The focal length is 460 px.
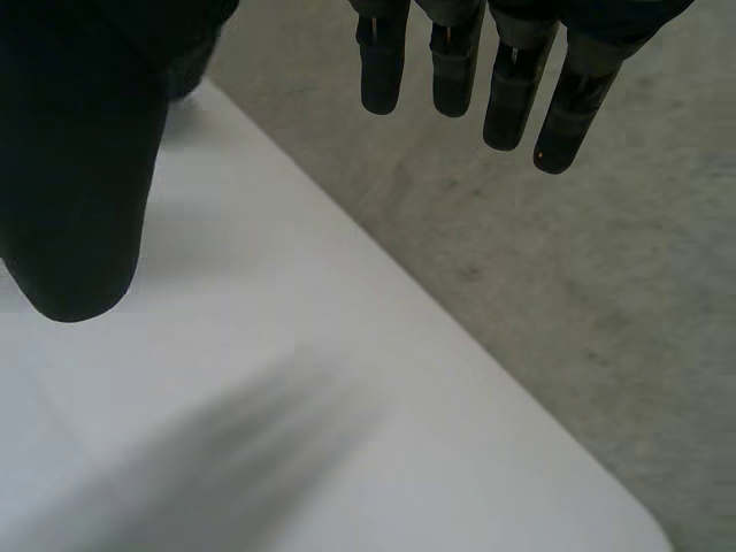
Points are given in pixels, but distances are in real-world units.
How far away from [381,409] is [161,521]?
227 millimetres

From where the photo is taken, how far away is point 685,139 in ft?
1.804

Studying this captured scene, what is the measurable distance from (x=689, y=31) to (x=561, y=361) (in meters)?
0.446

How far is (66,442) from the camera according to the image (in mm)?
253

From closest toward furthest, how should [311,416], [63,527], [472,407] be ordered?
[63,527]
[311,416]
[472,407]

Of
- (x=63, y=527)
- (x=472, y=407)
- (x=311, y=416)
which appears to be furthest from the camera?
(x=472, y=407)

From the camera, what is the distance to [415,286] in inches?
28.55

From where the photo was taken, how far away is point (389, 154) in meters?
0.728

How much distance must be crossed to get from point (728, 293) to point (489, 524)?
16.46 inches

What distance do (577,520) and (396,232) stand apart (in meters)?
0.461

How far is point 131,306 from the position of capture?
35.1 cm

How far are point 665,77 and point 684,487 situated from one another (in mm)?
542

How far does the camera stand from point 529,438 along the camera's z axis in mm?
585

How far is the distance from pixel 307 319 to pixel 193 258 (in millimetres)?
129

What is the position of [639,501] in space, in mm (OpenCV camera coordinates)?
(396, 330, 643)

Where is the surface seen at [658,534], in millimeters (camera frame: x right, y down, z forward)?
(401, 357, 611)

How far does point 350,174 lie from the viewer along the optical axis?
0.765 meters

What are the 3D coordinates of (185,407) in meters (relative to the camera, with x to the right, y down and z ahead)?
(-0.124, 0.095, 0.315)

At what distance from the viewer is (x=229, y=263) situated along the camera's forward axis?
47.2 centimetres

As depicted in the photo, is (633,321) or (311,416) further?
(633,321)

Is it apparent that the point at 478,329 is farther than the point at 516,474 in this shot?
Yes

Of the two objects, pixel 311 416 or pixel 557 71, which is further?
pixel 557 71

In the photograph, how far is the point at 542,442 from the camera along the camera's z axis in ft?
1.962
